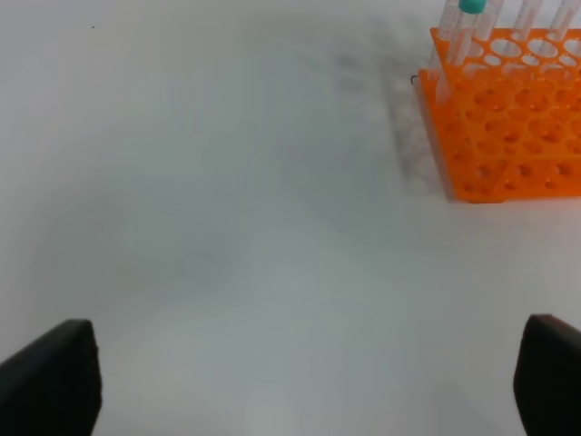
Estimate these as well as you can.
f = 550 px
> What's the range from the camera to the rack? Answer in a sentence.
It's 0.294 m away.
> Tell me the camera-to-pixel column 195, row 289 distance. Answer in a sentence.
I'd estimate 0.266 m.
